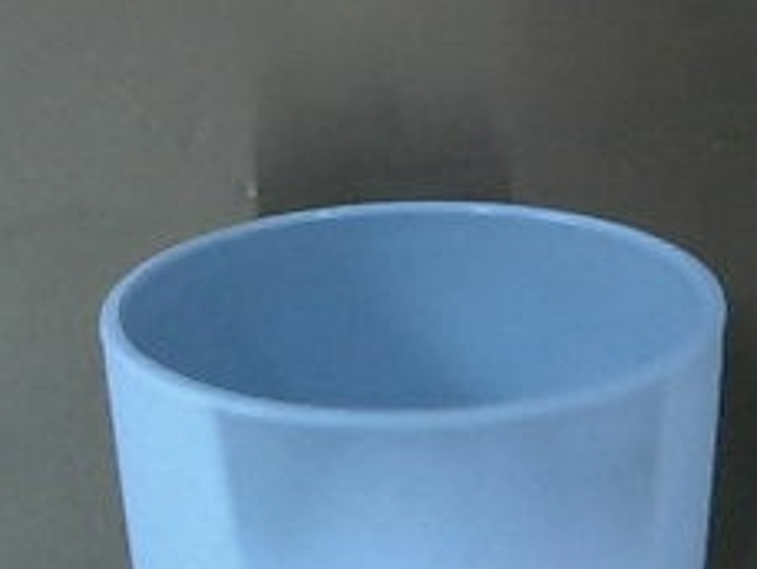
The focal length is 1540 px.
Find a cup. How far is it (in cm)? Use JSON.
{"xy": [418, 425], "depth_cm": 16.5}
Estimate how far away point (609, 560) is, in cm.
17.8
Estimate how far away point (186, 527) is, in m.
0.182
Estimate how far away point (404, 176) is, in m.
0.235
